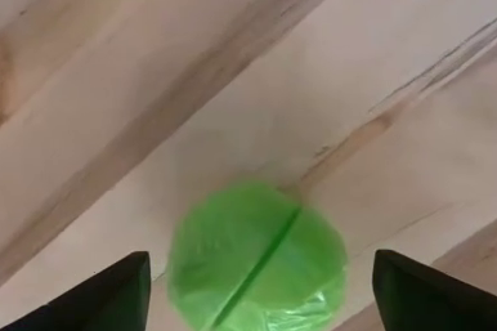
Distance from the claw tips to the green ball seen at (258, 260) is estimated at 0.006 metres.
